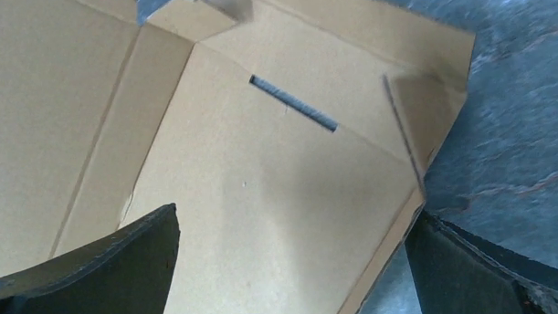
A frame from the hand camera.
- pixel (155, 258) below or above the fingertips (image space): below
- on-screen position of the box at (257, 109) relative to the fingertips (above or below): above
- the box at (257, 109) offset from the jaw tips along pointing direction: 0.054 m
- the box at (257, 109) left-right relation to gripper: left
